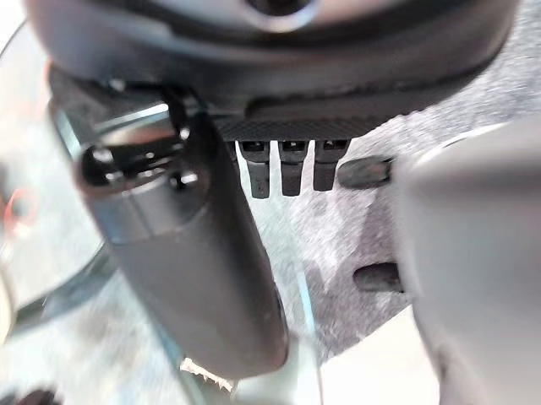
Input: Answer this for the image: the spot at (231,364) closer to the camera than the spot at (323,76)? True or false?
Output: False.
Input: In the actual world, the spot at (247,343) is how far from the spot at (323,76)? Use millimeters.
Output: 85
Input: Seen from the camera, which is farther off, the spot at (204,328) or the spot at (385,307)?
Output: spot at (385,307)
